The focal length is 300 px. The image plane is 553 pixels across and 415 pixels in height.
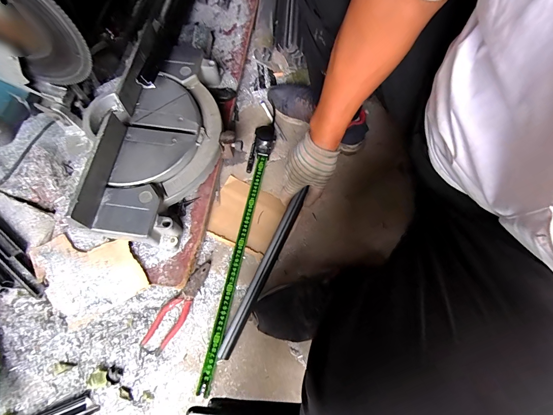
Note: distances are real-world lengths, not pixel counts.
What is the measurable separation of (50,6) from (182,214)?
39.4 cm

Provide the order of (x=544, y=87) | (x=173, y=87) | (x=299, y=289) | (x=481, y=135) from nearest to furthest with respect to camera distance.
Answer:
(x=544, y=87) → (x=481, y=135) → (x=299, y=289) → (x=173, y=87)

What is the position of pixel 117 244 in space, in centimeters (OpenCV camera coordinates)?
(-32.8, 7.7, 61.3)

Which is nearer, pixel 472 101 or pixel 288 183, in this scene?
pixel 472 101

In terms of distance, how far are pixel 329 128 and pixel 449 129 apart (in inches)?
7.27

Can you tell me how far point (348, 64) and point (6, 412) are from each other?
0.81m

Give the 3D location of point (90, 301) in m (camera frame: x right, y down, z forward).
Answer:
(-0.374, 0.190, 0.597)

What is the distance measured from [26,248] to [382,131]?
2.862 feet

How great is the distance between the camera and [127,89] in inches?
24.13

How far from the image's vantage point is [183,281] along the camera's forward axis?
0.60 meters

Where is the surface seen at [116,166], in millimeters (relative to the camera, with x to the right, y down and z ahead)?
(-328, -85, 607)

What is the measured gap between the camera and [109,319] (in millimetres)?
599

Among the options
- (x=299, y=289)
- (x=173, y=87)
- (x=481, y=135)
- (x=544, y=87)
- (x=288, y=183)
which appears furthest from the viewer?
(x=173, y=87)

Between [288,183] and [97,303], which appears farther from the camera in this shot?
[97,303]

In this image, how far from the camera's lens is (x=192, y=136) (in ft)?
2.08

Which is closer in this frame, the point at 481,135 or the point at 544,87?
the point at 544,87

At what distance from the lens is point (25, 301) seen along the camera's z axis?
0.60m

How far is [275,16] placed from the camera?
867 mm

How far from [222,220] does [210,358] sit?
0.926ft

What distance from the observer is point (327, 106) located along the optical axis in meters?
0.44

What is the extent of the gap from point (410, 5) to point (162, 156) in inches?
19.38

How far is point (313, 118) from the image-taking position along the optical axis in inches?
18.92

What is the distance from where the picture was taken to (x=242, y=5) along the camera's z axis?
88.1cm
